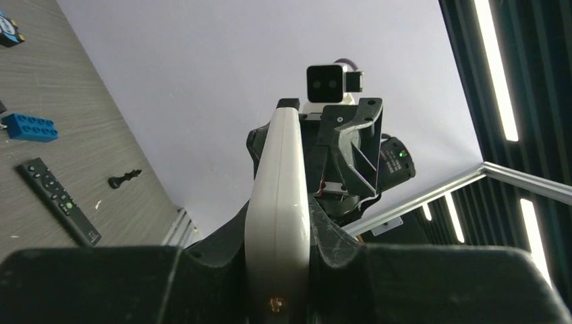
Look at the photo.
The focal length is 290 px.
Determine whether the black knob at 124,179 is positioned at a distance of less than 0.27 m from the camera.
no

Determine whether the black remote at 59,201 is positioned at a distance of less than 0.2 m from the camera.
no

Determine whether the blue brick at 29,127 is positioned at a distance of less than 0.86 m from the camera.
yes

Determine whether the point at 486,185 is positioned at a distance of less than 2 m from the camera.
no

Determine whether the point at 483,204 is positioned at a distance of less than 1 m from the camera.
no

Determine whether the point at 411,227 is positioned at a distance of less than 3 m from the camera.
yes

